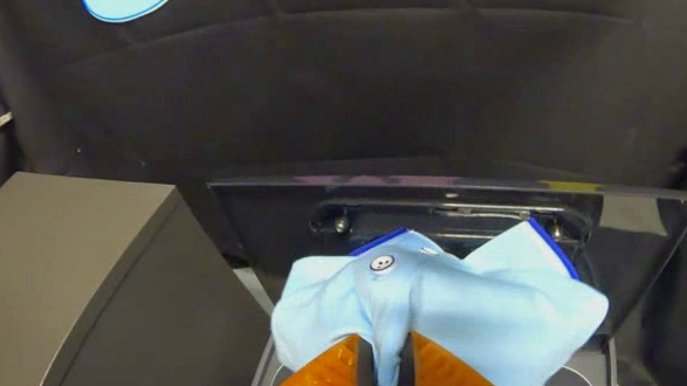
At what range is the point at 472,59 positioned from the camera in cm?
59.6

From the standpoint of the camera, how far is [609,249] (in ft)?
0.743

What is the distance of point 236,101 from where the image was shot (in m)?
0.741

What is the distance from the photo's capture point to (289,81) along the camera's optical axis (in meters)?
0.695

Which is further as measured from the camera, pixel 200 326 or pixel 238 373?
pixel 238 373

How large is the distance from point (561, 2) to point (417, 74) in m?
0.297

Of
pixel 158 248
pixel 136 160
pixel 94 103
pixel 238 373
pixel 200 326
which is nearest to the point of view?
pixel 158 248

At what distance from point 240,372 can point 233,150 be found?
594mm

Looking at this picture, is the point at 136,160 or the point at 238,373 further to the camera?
the point at 136,160

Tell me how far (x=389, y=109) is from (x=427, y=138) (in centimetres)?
10.4

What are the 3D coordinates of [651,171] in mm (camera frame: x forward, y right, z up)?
(674, 702, 54)

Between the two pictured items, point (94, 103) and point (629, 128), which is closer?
point (629, 128)

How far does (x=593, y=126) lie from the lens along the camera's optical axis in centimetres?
63.4

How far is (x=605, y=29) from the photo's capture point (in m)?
0.491

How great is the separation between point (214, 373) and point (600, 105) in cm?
78.4

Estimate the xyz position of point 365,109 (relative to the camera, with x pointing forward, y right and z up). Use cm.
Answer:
(71.3, 4.0, 18.2)

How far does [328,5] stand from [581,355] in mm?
672

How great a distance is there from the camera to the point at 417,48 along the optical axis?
603mm

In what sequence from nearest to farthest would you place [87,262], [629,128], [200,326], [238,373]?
[87,262] < [200,326] < [238,373] < [629,128]

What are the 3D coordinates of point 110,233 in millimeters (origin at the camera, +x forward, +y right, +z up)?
(261, -185, -37)

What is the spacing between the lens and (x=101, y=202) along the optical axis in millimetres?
299

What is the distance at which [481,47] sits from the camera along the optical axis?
57.7cm

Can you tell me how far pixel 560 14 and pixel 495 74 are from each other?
0.569 feet
